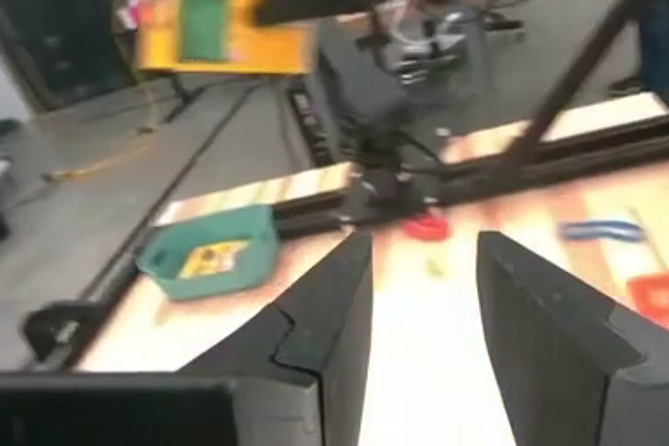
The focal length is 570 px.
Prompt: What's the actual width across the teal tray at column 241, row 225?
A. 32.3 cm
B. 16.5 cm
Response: B. 16.5 cm

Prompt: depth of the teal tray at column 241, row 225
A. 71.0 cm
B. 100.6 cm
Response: A. 71.0 cm

